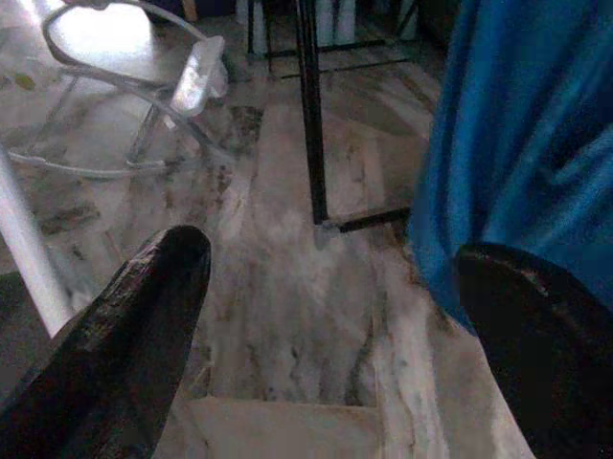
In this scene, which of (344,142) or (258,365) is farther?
(344,142)

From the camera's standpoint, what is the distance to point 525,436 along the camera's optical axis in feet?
0.244

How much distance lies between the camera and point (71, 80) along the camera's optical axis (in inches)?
46.27

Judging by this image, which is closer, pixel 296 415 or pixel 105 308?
pixel 105 308

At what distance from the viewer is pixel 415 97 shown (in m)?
1.237

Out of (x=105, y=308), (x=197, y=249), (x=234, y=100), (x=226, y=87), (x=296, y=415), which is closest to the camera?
(x=105, y=308)

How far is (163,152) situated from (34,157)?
296 millimetres

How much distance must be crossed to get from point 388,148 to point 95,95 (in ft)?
2.875

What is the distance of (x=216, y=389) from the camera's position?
2.266ft

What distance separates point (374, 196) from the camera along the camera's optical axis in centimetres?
97.7

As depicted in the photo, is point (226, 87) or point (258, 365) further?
point (226, 87)

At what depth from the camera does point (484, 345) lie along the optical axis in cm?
8.8

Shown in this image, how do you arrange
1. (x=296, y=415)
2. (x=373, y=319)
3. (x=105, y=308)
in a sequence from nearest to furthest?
(x=105, y=308) < (x=296, y=415) < (x=373, y=319)

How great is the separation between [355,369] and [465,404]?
0.665 feet

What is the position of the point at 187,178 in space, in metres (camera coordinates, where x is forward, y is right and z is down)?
(0.979, -0.309, -0.127)

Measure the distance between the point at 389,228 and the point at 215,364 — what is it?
0.488 meters

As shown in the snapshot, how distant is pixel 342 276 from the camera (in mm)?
839

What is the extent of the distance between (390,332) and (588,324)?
0.741 metres

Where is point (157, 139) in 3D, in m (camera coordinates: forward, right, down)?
(1.056, -0.414, -0.244)

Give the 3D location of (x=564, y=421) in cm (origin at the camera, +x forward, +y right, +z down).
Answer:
(6.4, 4.2, 3.2)

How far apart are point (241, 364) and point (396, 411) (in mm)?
288

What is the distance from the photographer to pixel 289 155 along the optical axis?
104.9 centimetres

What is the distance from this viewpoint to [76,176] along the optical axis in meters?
0.961
